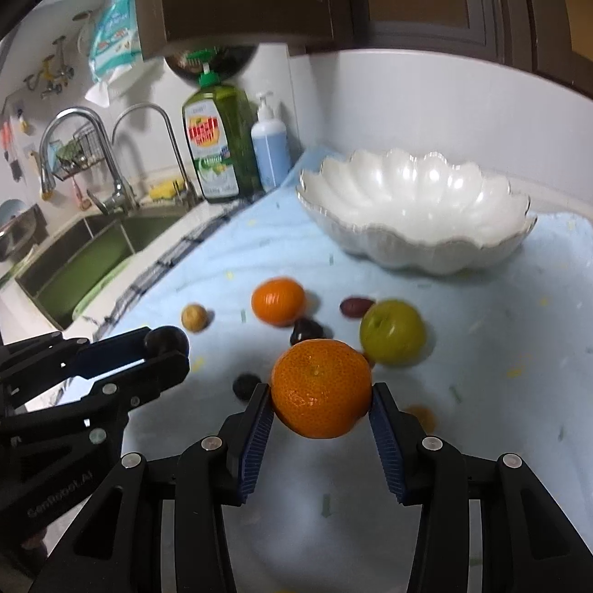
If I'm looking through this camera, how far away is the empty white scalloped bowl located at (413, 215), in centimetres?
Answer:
34.6 centimetres
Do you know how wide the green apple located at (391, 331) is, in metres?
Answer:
0.047 metres
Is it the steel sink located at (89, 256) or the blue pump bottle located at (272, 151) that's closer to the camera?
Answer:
The blue pump bottle
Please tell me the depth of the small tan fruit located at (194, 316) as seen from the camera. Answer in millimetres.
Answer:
235 millimetres
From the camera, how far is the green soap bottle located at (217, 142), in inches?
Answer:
14.6 inches
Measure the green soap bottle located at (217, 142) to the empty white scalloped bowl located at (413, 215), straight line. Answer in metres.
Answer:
0.328 metres
